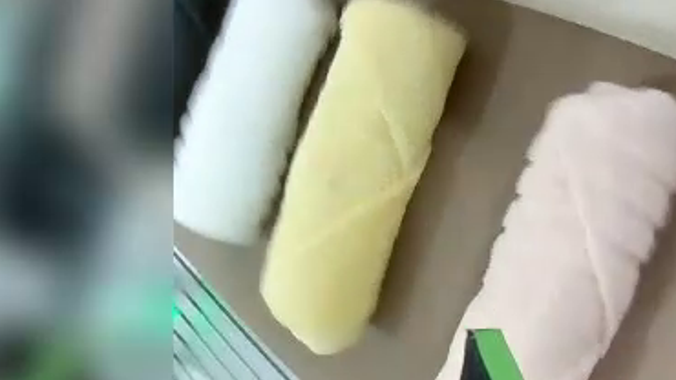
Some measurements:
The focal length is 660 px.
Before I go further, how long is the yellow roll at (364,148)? 8.6 inches.
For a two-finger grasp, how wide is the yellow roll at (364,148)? 3.1 inches.
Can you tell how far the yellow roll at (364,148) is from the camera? 15.7 inches.
